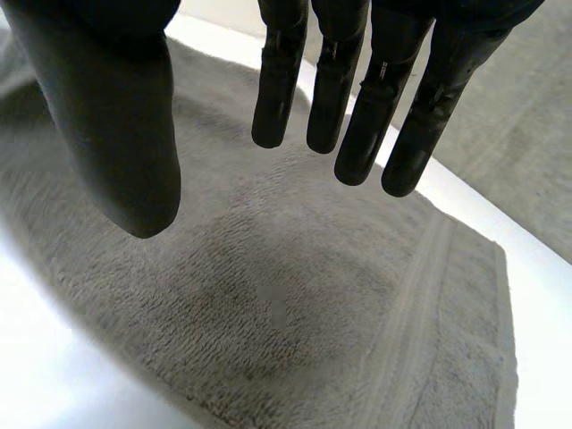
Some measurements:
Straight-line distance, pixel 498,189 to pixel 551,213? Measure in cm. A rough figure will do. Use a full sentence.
The segment joining pixel 498,189 and pixel 551,213 has a length of 9 centimeters.
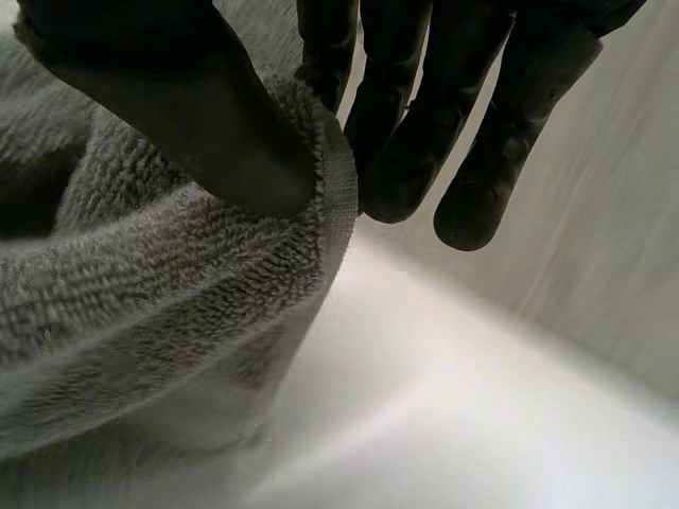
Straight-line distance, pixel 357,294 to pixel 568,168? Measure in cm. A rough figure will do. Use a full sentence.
The segment joining pixel 357,294 and pixel 568,168 has a length of 34 centimeters.
